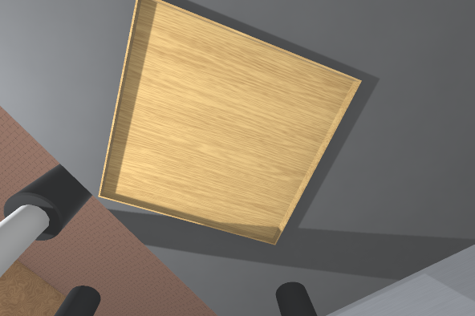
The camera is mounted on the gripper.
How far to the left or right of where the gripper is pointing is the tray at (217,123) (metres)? 0.018 m right.
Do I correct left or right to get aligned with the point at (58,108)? Left.
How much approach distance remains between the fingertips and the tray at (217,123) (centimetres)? 30.1 cm.
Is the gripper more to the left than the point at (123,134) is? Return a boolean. False
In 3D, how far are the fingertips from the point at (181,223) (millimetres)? 351 mm.
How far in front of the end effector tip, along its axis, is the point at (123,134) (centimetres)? 30.1 cm.
